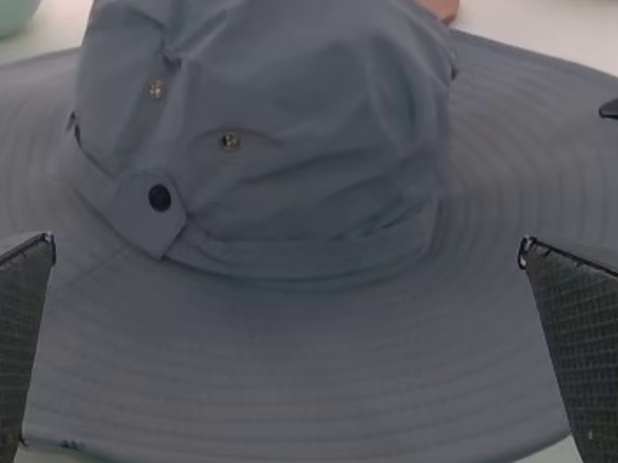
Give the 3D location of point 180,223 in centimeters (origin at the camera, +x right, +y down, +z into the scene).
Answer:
(-4.0, -0.2, 21.3)

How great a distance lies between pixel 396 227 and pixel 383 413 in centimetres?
7.1

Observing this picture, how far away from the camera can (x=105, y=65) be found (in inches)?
8.72

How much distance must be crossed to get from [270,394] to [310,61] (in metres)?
0.10

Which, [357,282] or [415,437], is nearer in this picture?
[415,437]

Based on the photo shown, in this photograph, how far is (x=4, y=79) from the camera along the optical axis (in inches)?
11.47

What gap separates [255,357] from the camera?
18.6cm

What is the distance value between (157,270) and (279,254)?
38 millimetres

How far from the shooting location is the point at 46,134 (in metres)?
0.26

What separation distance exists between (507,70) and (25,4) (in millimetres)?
376

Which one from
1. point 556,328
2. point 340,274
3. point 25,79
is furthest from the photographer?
point 25,79

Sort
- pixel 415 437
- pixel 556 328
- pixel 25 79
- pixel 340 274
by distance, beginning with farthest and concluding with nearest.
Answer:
1. pixel 25 79
2. pixel 340 274
3. pixel 415 437
4. pixel 556 328

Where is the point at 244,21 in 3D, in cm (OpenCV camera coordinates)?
(-1.9, -6.3, 20.2)

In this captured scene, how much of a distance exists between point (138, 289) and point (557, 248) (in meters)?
0.13

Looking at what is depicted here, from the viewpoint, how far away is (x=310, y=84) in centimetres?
20.1

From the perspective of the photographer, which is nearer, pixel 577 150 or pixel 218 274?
pixel 218 274

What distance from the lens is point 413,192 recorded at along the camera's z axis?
0.23 meters

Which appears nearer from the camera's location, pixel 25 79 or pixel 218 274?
pixel 218 274

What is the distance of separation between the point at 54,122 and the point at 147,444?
0.16 metres

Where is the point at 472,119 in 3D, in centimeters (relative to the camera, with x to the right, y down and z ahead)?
(6.6, -4.6, 28.9)

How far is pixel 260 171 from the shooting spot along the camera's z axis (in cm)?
20.7

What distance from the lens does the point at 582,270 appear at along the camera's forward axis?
0.09 meters

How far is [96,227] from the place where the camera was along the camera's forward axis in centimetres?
22.2
